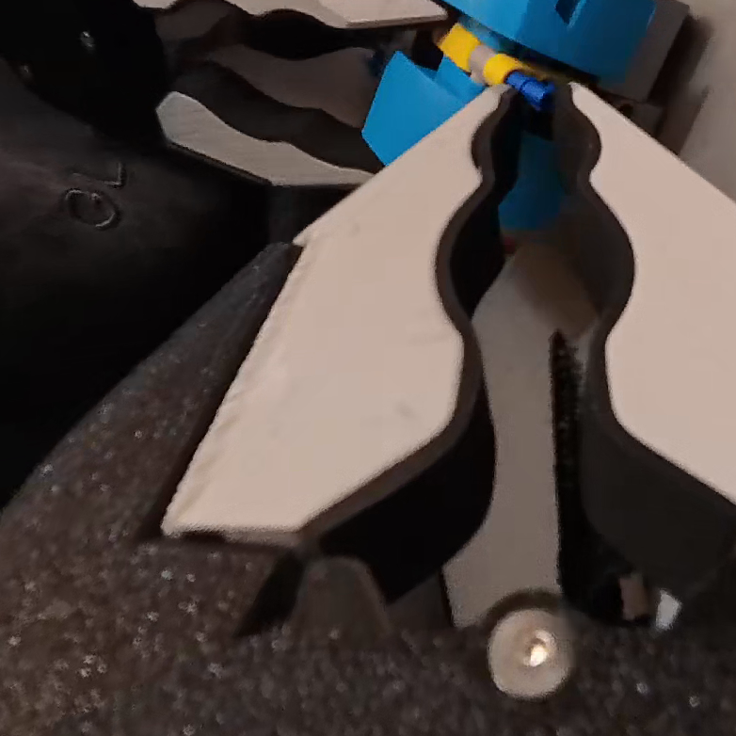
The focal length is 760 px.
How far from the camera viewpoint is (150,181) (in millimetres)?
351

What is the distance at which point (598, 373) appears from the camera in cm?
7.7

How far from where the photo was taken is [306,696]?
0.059 metres

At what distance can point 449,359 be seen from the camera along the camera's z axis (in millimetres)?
81
